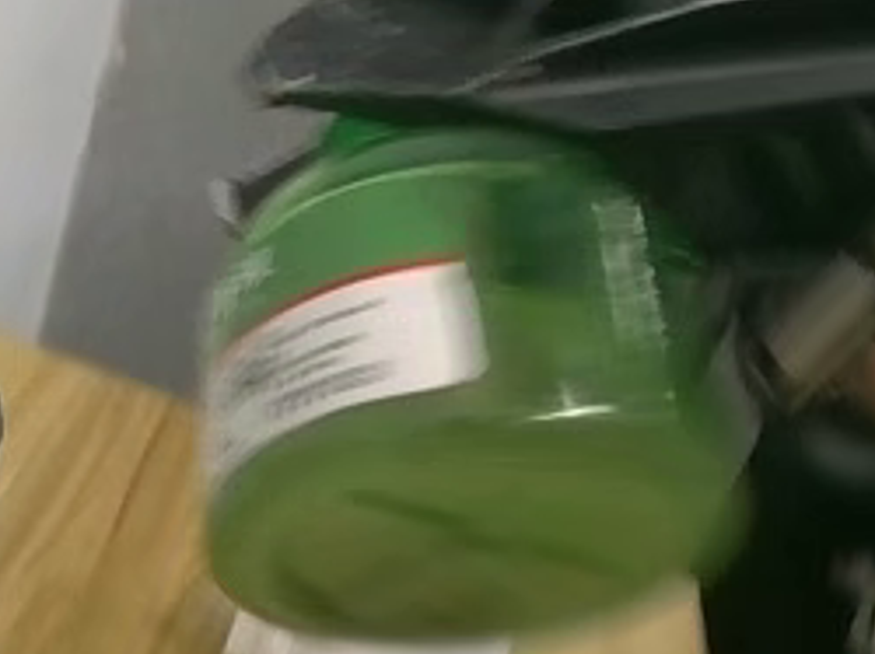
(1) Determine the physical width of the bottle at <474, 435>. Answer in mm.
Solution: Approx. 44 millimeters.
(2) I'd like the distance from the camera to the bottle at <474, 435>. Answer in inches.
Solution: Approx. 4.4 inches.
